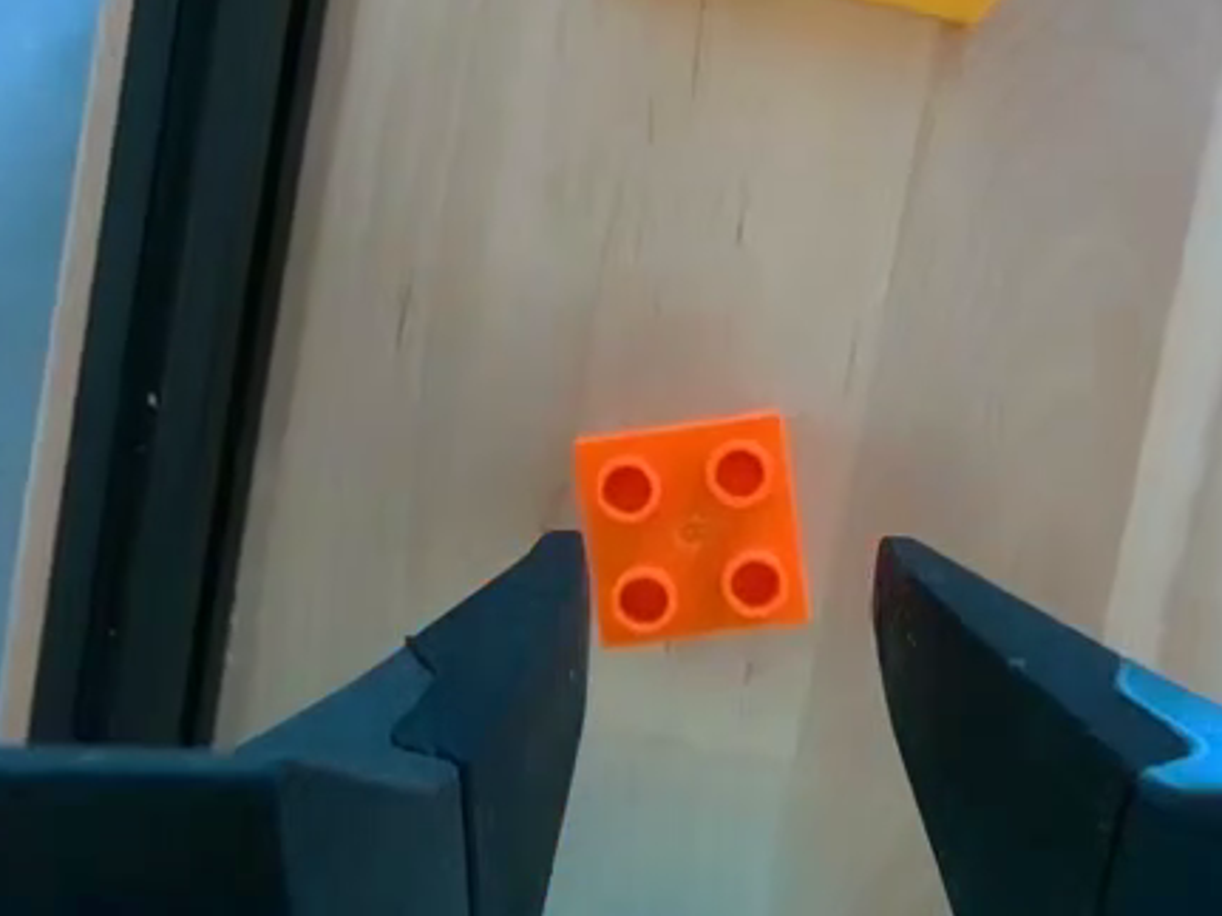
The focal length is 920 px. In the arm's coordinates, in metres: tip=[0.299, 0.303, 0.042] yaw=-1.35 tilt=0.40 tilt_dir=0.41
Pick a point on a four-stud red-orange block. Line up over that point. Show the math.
Four-stud red-orange block: at (690, 526)
Spot straight below the gripper: (734, 555)
Offset right in the picture ≈ -0.007 m
Offset up in the picture ≈ 0.004 m
Picture right, in the arm's axes = (cos(yaw), sin(yaw)) = (cos(-1.35), sin(-1.35)) = (0.219, -0.976)
Picture up, in the arm's axes = (-sin(yaw), cos(yaw)) = (0.976, 0.219)
Move = offset right × picture right + offset up × picture up = -0.007 × (0.219, -0.976) + 0.004 × (0.976, 0.219) = (0.002, 0.008) m
Goal = tip + move = (0.299, 0.303) + (0.002, 0.008) = (0.301, 0.311) m
Distance to move = √(0.002² + 0.008²) = 0.008 m
Lined up already (within 0.02 m)? 0.008 < 0.02, so yes
